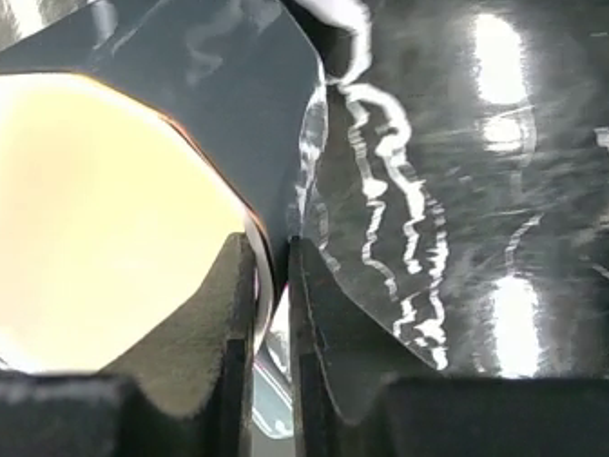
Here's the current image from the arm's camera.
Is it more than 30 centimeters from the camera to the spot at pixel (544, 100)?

No.

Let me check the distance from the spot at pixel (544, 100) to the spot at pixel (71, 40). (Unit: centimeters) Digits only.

16

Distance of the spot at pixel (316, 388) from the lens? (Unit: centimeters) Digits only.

8

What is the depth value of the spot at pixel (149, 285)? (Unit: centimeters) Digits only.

17

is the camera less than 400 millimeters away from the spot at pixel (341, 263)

Yes.

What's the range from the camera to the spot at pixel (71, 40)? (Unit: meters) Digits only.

0.14

